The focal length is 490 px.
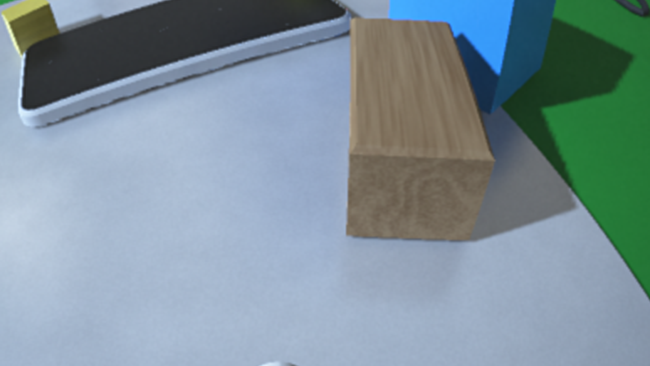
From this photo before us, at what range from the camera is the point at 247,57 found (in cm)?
19.0

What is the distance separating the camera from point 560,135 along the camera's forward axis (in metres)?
0.16

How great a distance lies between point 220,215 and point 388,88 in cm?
5.7

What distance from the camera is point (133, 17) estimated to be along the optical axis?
211mm

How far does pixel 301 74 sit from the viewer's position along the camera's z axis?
0.602ft

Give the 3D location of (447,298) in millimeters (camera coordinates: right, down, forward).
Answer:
(30, 28, 114)

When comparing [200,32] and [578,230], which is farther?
[200,32]

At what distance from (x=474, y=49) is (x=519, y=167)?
0.137 ft

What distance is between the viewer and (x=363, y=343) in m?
0.11

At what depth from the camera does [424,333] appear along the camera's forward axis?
108 mm

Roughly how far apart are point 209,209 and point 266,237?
0.066 feet

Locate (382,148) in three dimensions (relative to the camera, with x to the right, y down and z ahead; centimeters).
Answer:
(1.3, -0.7, 10.6)

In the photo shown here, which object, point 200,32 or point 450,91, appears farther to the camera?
point 200,32

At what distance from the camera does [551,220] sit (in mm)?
131

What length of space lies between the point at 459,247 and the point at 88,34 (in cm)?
18.6

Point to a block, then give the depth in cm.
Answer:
(414, 133), 10.9 cm

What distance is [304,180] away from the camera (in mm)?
143

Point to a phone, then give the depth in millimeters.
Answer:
[172,42], 189 millimeters

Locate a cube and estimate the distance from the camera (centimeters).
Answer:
(481, 4), 14.3 centimeters
